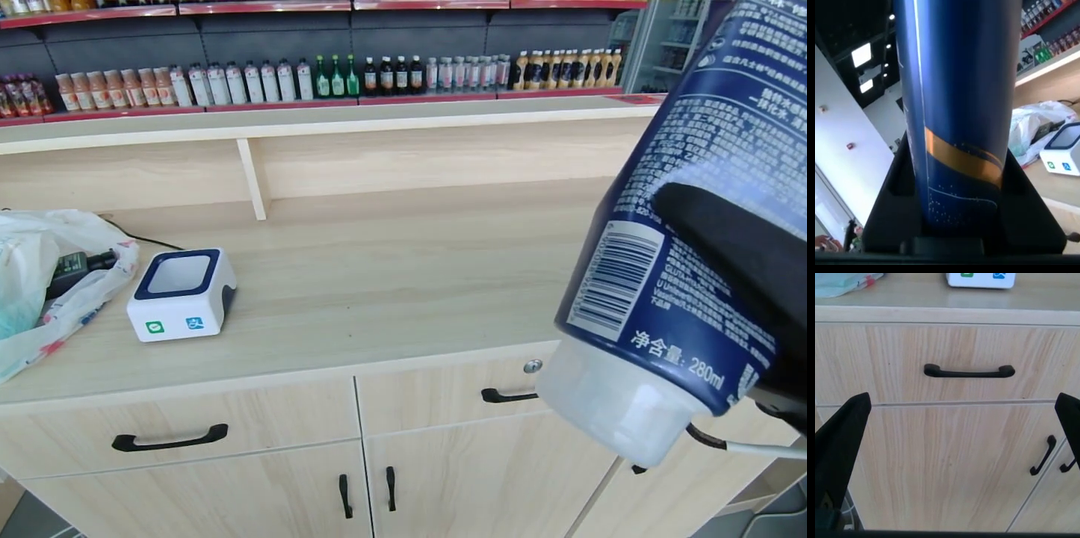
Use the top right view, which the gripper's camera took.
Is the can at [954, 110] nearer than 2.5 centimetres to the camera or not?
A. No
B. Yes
A
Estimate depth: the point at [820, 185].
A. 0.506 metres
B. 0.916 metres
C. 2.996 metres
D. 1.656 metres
C
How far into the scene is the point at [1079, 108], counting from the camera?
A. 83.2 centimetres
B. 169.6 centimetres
A
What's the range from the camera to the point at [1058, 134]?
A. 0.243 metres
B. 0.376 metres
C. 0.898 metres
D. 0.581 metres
D
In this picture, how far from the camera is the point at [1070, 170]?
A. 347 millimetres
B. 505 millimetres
B
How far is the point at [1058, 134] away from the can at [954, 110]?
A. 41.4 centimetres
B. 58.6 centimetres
B
